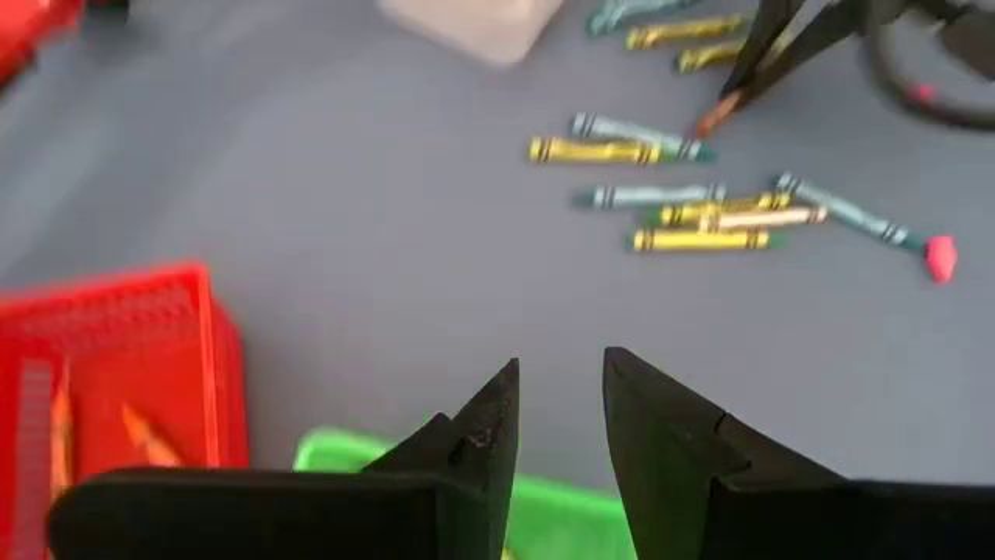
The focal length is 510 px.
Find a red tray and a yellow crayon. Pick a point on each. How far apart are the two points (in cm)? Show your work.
Red tray: pixel (132, 332), depth ≈ 24.5 cm
Yellow crayon: pixel (551, 148), depth ≈ 30.1 cm
Offset in the image plane ≈ 23.5 cm
Depth offset = 30.1 - 24.5 = 5.6 cm
Total distance = sqrt(offset in the image plane^2 + depth offset^2) = sqrt(23.5^2 + 5.6^2) = 24.2 cm
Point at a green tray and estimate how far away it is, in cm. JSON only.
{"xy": [568, 526], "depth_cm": 24.0}
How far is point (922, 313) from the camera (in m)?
0.281
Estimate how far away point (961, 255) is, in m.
0.293
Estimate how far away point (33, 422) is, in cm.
23.5
